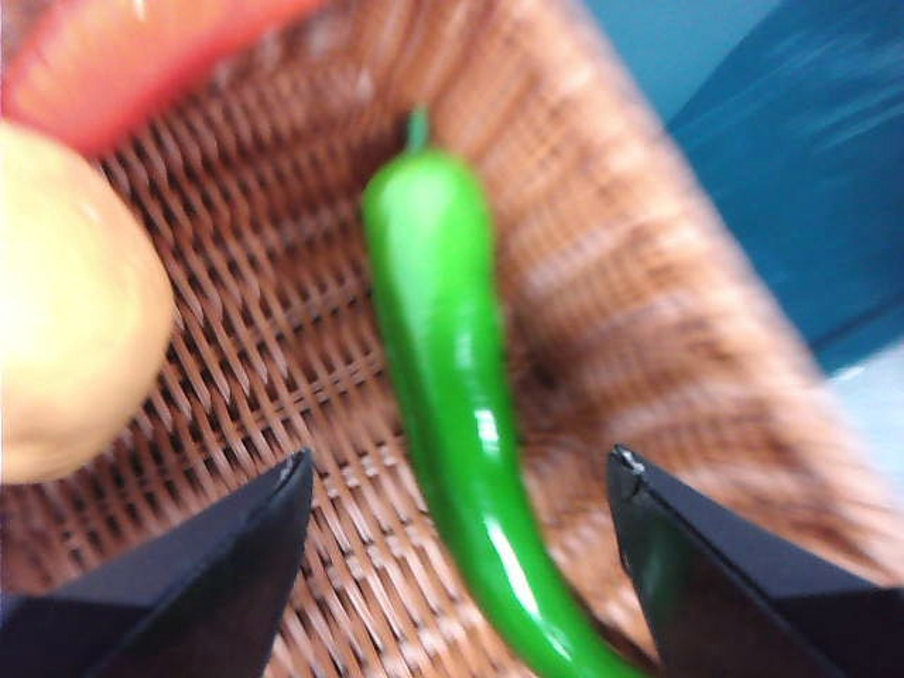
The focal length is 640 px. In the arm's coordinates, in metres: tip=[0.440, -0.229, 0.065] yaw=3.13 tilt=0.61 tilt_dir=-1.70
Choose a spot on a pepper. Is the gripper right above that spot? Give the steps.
Pepper: pixel (454, 408)
Where the gripper would land: (458, 471)
Offset right in the picture ≈ -0.001 m
Offset up in the picture ≈ 0.013 m
Picture right, in the arm's axes = (cos(yaw), sin(yaw)) = (cos(3.13), sin(3.13)) = (-1.000, 0.012)
Picture up, in the arm's axes = (-sin(yaw), cos(yaw)) = (-0.012, -1.000)
Move = offset right · picture right + offset up · picture up = -0.001 · (-1.000, 0.012) + 0.013 · (-0.012, -1.000) = (0.001, -0.013) m
Target = tip + move = (0.440, -0.229) + (0.001, -0.013) = (0.441, -0.242) m
Length of the move = √(0.001² + (-0.013)²) = 0.013 m
Lined up (within 0.02 m)? 0.013 < 0.02, so yes
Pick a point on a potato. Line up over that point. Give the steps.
Potato: pixel (64, 311)
Where the gripper would land: (458, 471)
Offset right in the picture ≈ -0.074 m
Offset up in the picture ≈ 0.028 m
Picture right, in the arm's axes = (cos(yaw), sin(yaw)) = (cos(3.13), sin(3.13)) = (-1.000, 0.012)
Picture up, in the arm's axes = (-sin(yaw), cos(yaw)) = (-0.012, -1.000)
Move = offset right · picture right + offset up · picture up = -0.074 · (-1.000, 0.012) + 0.028 · (-0.012, -1.000) = (0.074, -0.029) m
Target = tip + move = (0.440, -0.229) + (0.074, -0.029) = (0.514, -0.258) m
Length of the move = √(0.074² + (-0.029)²) = 0.079 m
Lined up before the move (within 0.02 m)? 0.079 ≥ 0.02, so no
